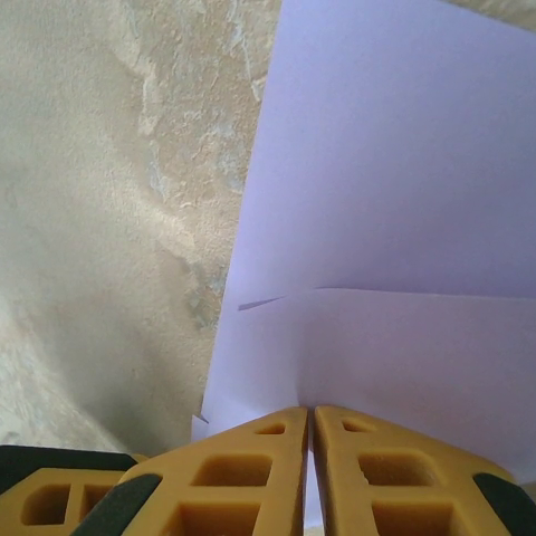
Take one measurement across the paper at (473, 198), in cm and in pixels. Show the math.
Physical size: about 6.3 cm
Edges: (438, 437), (500, 23)
Size in the image = sqrt((500 - 438)^2 + (437 - 23)^2) = 419 px
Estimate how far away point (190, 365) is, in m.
0.12
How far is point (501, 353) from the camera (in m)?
0.07
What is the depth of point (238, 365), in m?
0.10
